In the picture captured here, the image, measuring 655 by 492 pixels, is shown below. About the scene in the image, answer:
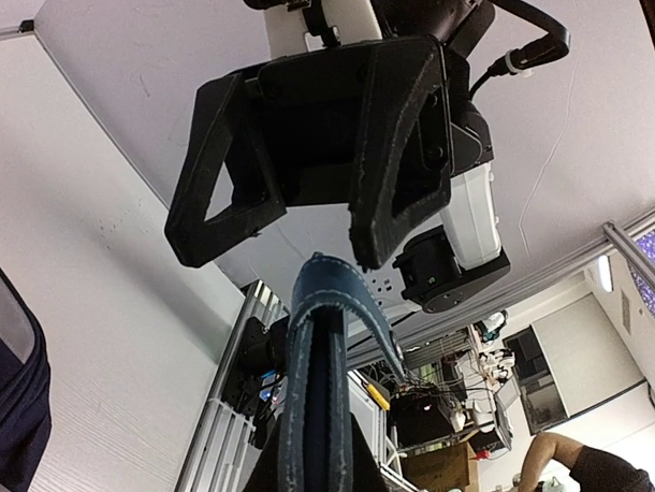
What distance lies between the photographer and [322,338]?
0.081 m

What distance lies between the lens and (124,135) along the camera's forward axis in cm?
59.9

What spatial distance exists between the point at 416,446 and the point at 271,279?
2547 millimetres

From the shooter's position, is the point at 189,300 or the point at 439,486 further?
the point at 439,486

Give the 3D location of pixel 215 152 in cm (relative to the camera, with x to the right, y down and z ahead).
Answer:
(-3.9, -3.2, 12.0)

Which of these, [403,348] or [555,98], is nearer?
[555,98]

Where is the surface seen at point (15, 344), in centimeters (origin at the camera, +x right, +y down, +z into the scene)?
(-23.9, 7.7, 20.3)

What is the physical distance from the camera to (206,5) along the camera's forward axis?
481 millimetres

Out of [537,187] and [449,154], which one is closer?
[449,154]

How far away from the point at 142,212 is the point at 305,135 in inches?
21.16

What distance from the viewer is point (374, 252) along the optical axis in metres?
0.085

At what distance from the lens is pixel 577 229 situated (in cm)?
63.8

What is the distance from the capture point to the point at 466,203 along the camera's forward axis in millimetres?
327

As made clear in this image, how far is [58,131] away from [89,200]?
0.450 feet

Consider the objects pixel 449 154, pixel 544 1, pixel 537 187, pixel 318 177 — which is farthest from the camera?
pixel 537 187

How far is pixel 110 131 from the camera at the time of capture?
58.4 centimetres

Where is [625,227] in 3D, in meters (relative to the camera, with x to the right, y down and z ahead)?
(0.649, -0.037, 0.614)

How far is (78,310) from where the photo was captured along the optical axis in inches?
15.91

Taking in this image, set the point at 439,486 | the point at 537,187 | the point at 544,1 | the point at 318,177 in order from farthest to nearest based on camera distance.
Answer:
the point at 439,486 → the point at 537,187 → the point at 544,1 → the point at 318,177

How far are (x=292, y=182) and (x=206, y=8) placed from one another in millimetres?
507

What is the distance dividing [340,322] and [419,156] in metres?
0.075

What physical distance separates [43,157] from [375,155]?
57.3 cm

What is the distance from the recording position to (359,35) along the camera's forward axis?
14.4 cm
